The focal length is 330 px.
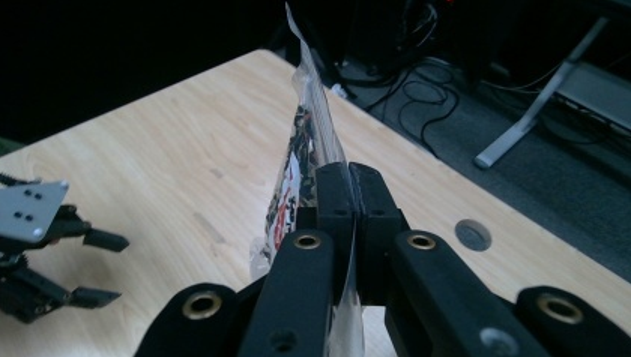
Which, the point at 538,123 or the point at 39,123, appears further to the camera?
the point at 538,123

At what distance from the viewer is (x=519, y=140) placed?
57.63 inches

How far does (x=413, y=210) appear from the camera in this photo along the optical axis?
0.456 meters

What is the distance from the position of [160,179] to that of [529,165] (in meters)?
1.452

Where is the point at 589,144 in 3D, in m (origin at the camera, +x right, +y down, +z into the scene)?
(1.254, -0.155, 1.478)

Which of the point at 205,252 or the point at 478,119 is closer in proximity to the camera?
the point at 205,252

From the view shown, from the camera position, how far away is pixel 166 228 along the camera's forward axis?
416 millimetres

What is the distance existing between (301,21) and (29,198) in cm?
144.2

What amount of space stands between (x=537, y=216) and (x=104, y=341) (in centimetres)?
136.8

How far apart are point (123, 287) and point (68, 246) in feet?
0.315

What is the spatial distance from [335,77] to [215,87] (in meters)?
1.061

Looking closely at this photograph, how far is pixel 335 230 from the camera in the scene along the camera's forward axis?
81mm

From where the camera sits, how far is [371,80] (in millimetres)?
1679

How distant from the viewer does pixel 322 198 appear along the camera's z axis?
0.089 meters

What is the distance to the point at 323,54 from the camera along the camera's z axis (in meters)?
1.539

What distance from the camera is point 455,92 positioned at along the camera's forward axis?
1661 millimetres

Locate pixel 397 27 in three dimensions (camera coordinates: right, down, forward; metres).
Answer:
(0.379, -0.699, 1.504)

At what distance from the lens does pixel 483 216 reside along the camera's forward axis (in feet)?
1.501

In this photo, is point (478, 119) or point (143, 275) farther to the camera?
point (478, 119)

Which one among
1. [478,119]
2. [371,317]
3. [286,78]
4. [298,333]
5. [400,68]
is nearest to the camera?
[298,333]

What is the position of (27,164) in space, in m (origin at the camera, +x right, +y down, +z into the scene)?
(-0.413, -0.021, 0.467)

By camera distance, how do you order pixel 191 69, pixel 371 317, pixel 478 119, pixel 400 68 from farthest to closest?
pixel 400 68 → pixel 478 119 → pixel 191 69 → pixel 371 317

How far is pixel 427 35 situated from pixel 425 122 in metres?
0.543
